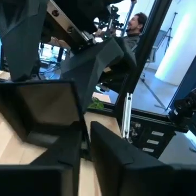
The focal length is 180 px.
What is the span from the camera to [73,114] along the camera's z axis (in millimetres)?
110

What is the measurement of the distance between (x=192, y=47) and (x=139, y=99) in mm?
1524

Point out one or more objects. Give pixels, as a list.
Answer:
- square glossy black mini plate (37,108)

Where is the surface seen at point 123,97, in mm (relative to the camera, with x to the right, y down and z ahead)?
(87, -3, 648)

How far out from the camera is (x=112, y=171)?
0.228ft

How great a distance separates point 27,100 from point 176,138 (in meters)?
2.731

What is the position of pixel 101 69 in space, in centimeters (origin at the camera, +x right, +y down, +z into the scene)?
(0.3, -2.5, 15.9)

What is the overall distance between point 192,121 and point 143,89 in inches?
129.08

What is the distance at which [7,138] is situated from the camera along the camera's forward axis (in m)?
0.411

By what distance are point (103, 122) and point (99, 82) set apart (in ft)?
1.384

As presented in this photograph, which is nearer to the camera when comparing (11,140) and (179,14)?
(11,140)

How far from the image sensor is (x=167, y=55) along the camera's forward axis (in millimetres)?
4223

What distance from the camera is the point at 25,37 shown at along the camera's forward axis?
0.093 metres

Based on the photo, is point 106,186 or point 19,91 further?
point 19,91

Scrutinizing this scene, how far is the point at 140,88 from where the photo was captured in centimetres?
395.9

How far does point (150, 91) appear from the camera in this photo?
3909 millimetres

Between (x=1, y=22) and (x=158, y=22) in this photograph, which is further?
(x=158, y=22)

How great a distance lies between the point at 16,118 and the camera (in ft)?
0.382
